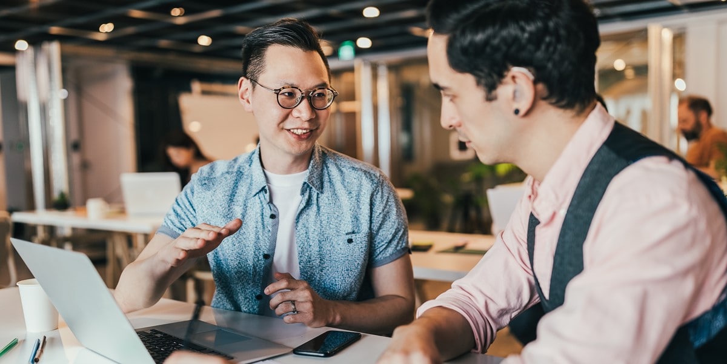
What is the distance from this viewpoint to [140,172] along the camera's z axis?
27.7ft

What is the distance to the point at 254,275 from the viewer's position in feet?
5.82

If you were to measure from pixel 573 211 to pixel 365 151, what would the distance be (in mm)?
8301

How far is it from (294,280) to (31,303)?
64cm

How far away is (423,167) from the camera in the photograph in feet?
32.3

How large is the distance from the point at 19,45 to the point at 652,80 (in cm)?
739

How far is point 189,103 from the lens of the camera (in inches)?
362

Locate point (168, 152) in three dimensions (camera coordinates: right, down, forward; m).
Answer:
(-1.69, -0.25, 5.23)

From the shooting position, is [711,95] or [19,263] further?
[711,95]

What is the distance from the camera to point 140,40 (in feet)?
25.4

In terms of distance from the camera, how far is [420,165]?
9.84 meters

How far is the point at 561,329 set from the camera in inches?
32.9

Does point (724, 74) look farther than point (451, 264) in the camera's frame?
Yes

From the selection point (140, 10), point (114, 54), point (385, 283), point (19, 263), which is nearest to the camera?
point (385, 283)

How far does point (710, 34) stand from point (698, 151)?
6.73 feet

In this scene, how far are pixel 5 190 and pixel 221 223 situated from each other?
7236mm

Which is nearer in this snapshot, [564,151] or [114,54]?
[564,151]

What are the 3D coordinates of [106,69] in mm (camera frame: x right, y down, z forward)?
(-3492, -1530, 8195)

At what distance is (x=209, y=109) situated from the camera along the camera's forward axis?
9.41 meters

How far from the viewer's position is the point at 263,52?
68.8 inches

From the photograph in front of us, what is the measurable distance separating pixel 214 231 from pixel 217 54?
8194 mm

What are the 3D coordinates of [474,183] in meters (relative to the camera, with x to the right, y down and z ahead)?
(1.71, 0.03, 9.29)

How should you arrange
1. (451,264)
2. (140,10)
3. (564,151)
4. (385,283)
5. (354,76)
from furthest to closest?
(354,76) > (140,10) > (451,264) > (385,283) > (564,151)
